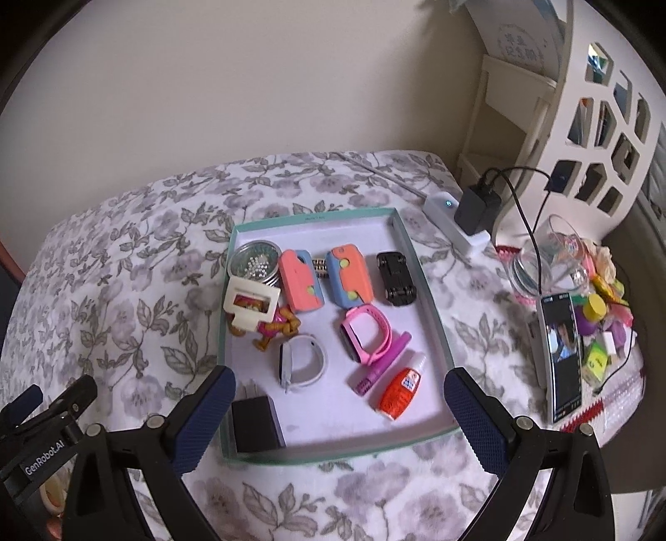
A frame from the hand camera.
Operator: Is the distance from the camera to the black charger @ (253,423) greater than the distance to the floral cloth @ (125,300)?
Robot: nope
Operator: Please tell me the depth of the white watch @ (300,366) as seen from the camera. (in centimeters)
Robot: 25.7 centimeters
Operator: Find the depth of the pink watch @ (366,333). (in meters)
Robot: 0.276 meters
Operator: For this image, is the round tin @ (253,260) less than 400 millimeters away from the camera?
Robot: yep
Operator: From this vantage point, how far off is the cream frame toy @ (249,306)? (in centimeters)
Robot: 23.9 centimeters
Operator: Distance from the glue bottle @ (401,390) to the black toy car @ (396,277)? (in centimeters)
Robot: 12.6 centimeters
